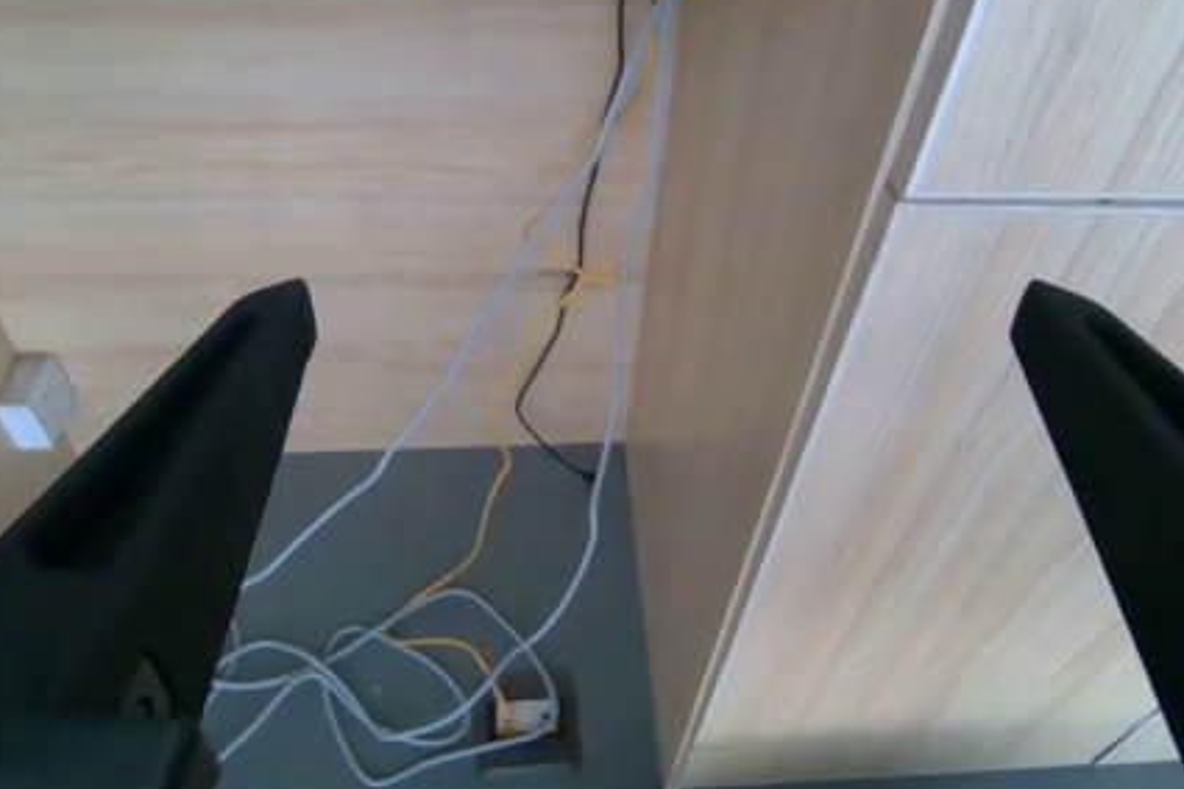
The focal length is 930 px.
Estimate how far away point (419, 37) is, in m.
0.851
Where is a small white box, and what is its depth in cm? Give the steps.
Pixel: (37, 397)
Edges: (34, 355), (34, 447)
Apparent span = 447 − 355 = 92 px
Real span ≈ 10.4 cm
Depth = focal length × real span / apparent span = 930 × 10.4 / 92 = 105.1 cm
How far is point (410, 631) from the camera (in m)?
1.107
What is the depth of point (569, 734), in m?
1.049
